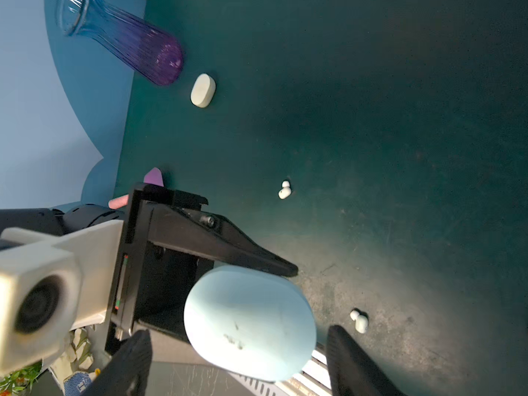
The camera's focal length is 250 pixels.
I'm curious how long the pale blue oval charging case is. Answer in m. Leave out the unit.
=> 0.060
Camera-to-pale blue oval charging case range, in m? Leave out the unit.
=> 0.108
